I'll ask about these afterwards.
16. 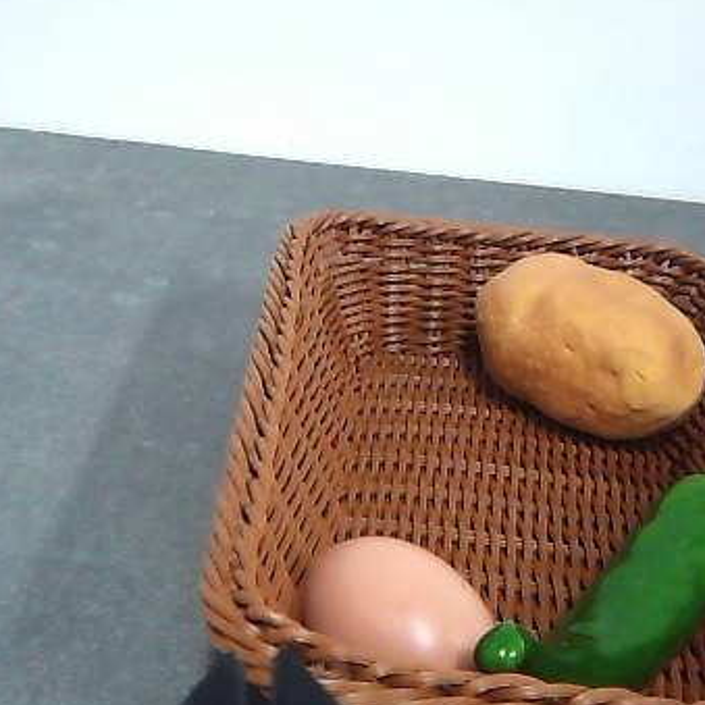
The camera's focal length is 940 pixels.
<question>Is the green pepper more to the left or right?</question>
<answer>Right.</answer>
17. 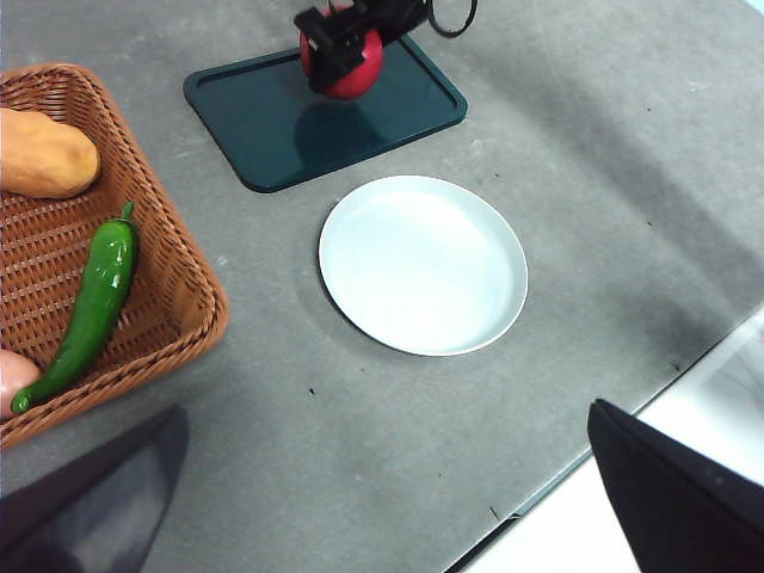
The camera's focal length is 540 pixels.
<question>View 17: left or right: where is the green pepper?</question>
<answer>Left.</answer>
